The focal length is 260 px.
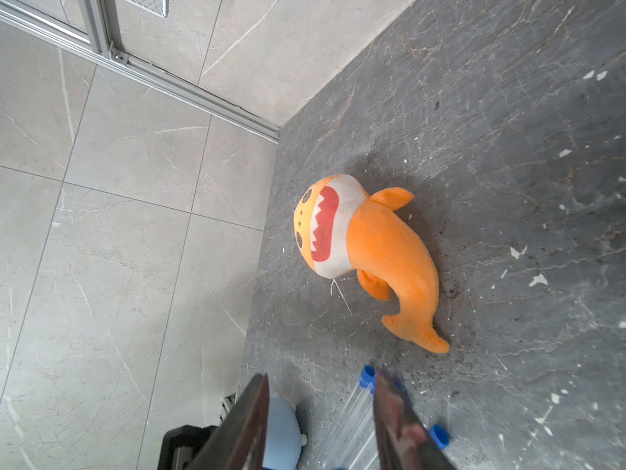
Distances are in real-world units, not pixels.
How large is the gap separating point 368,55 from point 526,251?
1.251 feet

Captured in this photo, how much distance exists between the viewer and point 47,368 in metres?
0.540

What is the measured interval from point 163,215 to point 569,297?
0.730m

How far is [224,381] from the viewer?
0.699m

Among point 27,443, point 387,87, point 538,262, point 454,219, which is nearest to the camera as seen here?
point 538,262

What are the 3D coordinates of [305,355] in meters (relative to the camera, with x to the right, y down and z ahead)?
(-0.012, 0.184, 0.430)

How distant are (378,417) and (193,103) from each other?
79.3cm

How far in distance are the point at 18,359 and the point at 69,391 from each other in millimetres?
104

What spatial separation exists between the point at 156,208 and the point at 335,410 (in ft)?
1.899

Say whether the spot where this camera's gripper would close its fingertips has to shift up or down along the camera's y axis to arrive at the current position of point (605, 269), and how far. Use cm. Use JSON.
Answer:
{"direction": "up", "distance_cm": 3.1}

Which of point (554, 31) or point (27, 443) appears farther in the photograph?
point (27, 443)

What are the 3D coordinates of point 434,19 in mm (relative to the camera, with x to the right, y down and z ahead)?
(152, -250, 321)

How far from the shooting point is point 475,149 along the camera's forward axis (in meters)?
0.244

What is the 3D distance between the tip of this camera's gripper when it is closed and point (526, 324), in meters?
0.178

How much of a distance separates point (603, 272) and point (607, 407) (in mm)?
74

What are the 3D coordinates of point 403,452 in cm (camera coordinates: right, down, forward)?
(2.2, 4.9, 6.3)

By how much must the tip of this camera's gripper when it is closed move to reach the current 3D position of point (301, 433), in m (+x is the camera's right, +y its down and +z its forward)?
(-0.021, 0.228, 0.302)

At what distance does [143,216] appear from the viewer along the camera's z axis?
2.092 feet

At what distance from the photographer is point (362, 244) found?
0.264m

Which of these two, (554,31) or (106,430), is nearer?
(554,31)

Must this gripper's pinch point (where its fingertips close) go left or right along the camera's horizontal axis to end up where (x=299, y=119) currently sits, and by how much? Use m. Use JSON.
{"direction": "left", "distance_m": 0.035}

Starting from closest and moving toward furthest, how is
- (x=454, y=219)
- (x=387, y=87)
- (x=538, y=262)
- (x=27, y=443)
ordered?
(x=538, y=262) → (x=454, y=219) → (x=387, y=87) → (x=27, y=443)

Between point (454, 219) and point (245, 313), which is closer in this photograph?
point (454, 219)

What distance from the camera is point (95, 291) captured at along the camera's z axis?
58.5 cm

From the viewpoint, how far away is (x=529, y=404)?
0.177 m

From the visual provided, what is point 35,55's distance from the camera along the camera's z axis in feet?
1.846

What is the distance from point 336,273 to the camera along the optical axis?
320 mm
